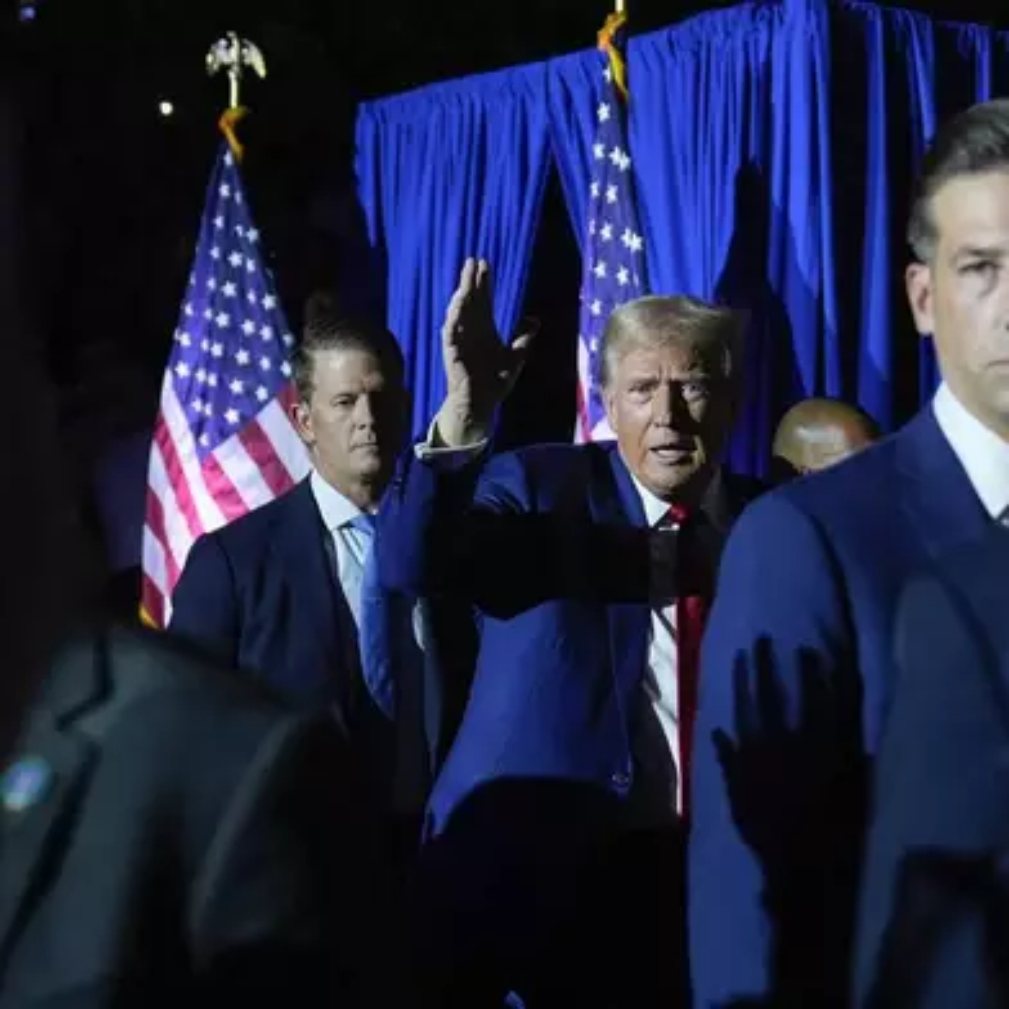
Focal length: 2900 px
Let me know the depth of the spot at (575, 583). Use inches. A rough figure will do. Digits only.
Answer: 142
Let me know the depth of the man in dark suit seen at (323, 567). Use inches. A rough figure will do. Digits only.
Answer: 161
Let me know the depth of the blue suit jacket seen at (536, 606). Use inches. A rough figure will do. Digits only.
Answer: 142
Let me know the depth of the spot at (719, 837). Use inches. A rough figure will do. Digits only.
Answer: 105
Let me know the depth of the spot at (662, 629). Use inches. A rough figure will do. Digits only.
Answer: 143
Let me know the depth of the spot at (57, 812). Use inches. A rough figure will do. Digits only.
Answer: 87
